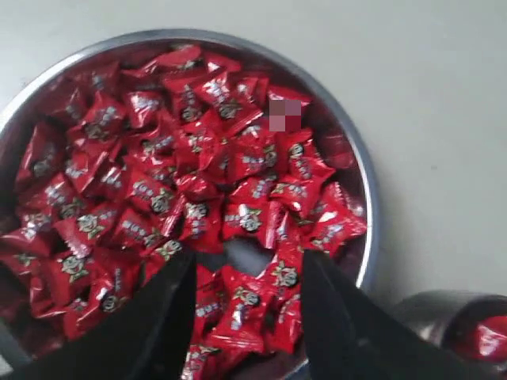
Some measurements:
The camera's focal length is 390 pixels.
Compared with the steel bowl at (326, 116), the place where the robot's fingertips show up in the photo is lower.
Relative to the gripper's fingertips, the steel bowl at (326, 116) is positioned 50 mm right, 18 mm up and 147 mm forward.
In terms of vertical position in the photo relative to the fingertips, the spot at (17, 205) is further up.
